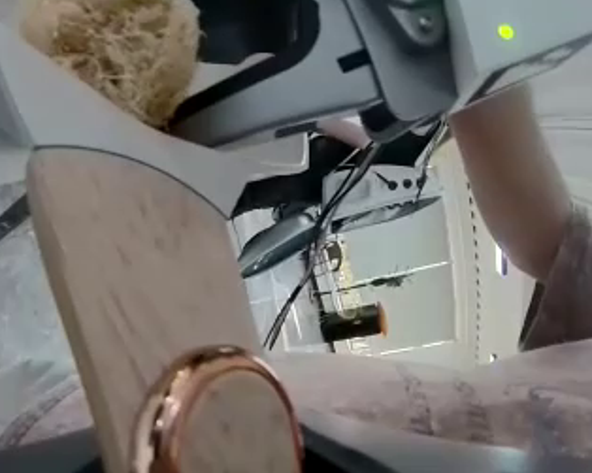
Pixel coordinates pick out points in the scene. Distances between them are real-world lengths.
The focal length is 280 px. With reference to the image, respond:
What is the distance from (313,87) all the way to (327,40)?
0.019 meters

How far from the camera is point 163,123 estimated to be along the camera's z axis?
0.317 feet

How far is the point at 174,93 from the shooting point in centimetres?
8.9

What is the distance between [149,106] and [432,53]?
0.334 ft

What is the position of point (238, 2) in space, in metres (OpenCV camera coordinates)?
(-0.020, -0.105, 0.107)

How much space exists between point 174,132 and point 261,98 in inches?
1.42

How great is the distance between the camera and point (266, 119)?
4.12 inches

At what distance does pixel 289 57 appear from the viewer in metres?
0.102

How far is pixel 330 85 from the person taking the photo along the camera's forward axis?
0.341 feet

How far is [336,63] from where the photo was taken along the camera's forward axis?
0.335 ft

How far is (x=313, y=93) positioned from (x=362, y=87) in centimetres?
1.9

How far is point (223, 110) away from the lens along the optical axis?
0.102 meters

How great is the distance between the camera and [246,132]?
106mm

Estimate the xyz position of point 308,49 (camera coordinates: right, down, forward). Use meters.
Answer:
(0.007, -0.071, 0.101)
